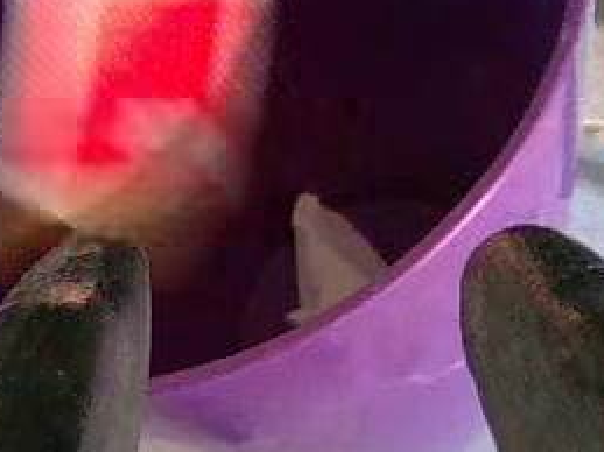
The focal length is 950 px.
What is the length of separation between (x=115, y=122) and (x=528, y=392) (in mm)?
397

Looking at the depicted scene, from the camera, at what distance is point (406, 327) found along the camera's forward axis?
0.27m

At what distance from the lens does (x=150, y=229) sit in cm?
50.0

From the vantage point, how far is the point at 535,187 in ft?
0.88

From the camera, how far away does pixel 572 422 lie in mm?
76

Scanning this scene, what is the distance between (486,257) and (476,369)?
1.3 cm

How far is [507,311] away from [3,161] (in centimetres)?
37.4

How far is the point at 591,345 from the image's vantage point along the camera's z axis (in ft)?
0.24

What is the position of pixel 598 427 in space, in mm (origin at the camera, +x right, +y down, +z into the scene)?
(21, 15, 71)

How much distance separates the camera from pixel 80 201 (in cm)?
45.4

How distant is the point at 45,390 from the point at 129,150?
413 millimetres

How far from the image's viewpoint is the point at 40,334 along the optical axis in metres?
0.07

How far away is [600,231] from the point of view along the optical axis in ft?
1.92

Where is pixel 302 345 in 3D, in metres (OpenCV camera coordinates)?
(0.000, 0.032, 0.253)

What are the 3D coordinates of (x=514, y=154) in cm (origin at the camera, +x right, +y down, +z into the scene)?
(5.4, -1.8, 24.8)

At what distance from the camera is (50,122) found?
44.2 centimetres
